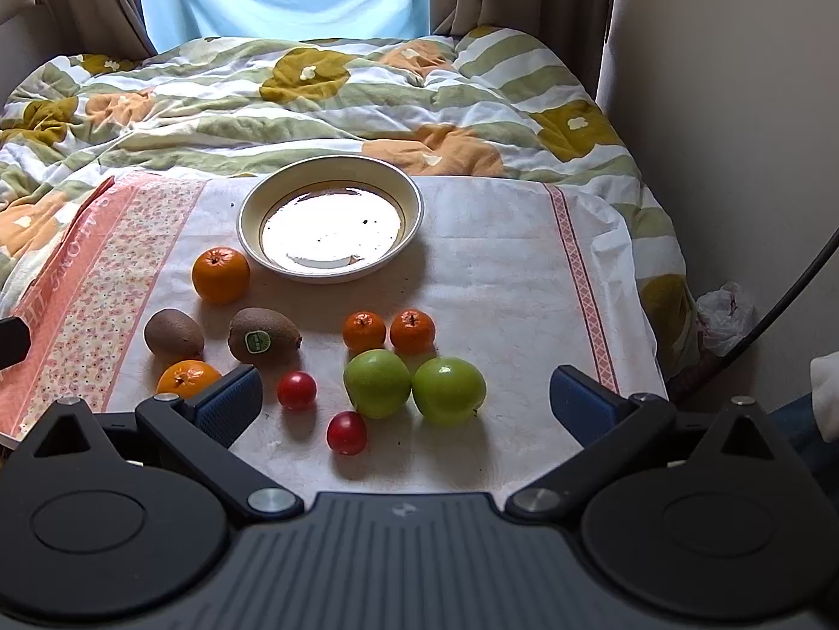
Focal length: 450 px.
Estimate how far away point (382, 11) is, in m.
1.501
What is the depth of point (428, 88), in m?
1.054
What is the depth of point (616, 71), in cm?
127.4
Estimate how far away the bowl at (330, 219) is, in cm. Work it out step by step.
True size ~ 20.0 cm
Edge pixels: (238, 219), (422, 219)
Size in pixels = 422 - 238 = 184 px
Distance from the camera = focal length * true size / size in pixels = 450 * 20.0 / 184 = 48.9 cm
